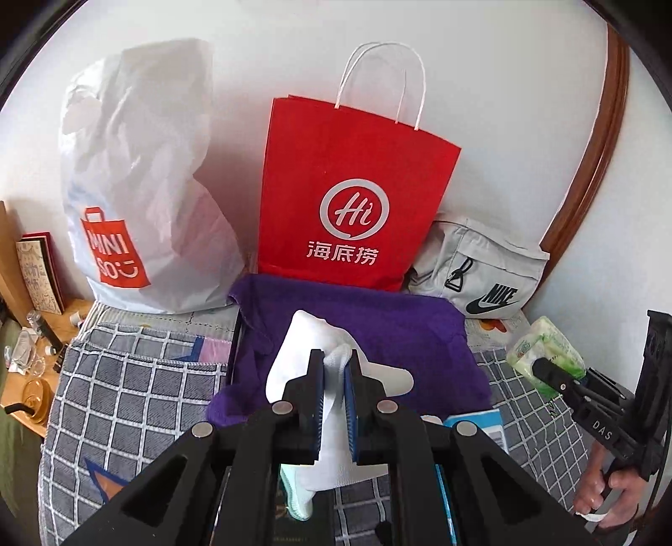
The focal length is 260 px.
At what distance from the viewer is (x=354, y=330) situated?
1.191ft

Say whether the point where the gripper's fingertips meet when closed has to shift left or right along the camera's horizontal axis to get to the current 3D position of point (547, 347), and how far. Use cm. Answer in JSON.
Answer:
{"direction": "right", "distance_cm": 18.3}

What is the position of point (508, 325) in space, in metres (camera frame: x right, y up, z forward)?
(0.395, -0.075, 0.478)

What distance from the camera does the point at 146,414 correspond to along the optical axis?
0.208 m

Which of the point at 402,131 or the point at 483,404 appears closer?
the point at 402,131

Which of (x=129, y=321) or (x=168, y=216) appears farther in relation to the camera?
(x=129, y=321)

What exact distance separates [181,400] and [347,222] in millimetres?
290

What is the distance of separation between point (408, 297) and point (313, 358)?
31.9 centimetres

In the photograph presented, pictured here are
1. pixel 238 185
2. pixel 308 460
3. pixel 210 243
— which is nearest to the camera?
pixel 308 460

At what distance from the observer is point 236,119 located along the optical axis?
288 millimetres

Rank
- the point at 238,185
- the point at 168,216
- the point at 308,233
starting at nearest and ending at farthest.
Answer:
1. the point at 168,216
2. the point at 308,233
3. the point at 238,185

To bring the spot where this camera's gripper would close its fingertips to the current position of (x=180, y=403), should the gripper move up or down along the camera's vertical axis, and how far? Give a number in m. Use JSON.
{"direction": "down", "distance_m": 0.089}

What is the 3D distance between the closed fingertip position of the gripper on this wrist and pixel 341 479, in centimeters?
6.1

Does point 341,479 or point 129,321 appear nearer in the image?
point 341,479

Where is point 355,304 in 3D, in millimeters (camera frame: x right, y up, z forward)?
(34, -19, 385)

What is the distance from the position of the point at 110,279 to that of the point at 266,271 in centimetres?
21.7

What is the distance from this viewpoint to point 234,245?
12.71 inches

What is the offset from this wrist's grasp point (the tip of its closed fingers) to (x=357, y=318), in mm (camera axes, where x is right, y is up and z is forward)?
(38, -5, 249)

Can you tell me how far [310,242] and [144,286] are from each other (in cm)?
21.2

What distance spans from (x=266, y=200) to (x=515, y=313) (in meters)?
0.554

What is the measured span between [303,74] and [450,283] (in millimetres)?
396

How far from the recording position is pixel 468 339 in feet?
1.366

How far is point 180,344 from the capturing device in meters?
0.282

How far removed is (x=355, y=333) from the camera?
1.179 ft

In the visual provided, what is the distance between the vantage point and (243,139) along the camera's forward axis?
310 mm

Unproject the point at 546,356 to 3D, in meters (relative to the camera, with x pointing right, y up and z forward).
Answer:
(0.185, -0.056, 0.160)

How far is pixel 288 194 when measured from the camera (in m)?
0.279
